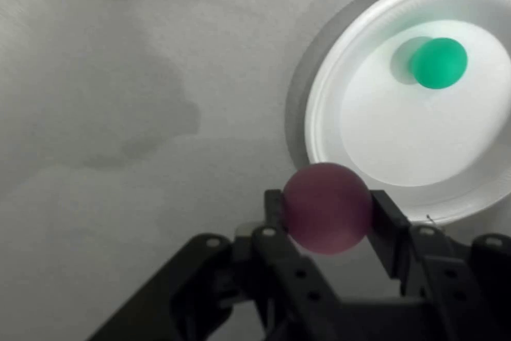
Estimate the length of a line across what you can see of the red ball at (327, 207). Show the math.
True span ≈ 3.7 cm
Opposite edges: (326, 163), (330, 254)
Span in the image = √((330 − 326)² + (254 − 163)²) = 91 px
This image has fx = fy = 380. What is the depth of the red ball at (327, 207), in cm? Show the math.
Distance from the camera = focal length × true span / span in the image = 380 × 3.7 / 91 = 15.5 cm
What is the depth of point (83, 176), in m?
0.36
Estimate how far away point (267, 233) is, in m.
0.13
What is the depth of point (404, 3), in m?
0.27
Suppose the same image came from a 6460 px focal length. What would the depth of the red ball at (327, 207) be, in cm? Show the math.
Distance from the camera = focal length × true span / span in the image = 6460 × 3.7 / 91 = 262.7 cm
